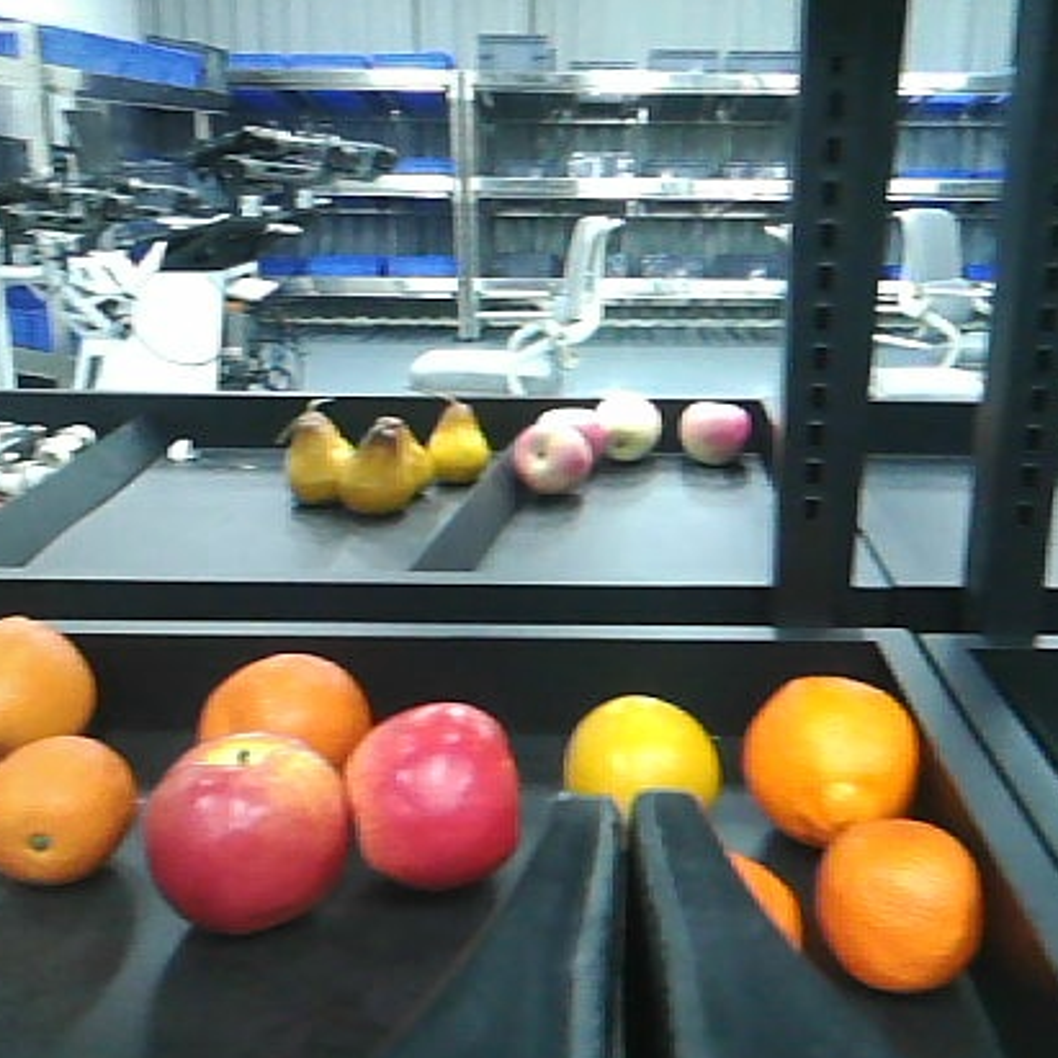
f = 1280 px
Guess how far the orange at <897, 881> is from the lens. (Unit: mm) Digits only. 554
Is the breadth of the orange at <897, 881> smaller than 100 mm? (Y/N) Y
